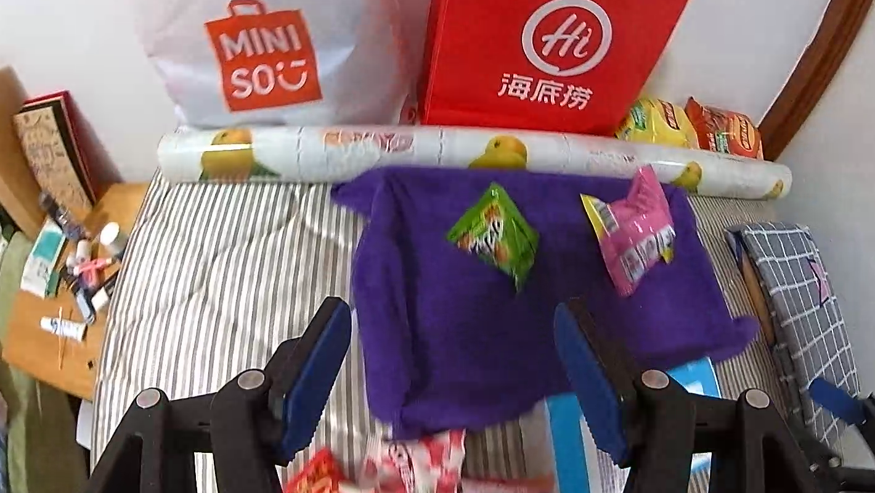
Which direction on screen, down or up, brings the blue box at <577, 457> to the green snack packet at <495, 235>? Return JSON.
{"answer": "up"}
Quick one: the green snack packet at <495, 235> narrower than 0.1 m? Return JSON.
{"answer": true}
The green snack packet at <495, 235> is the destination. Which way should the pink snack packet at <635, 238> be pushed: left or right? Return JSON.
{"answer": "left"}
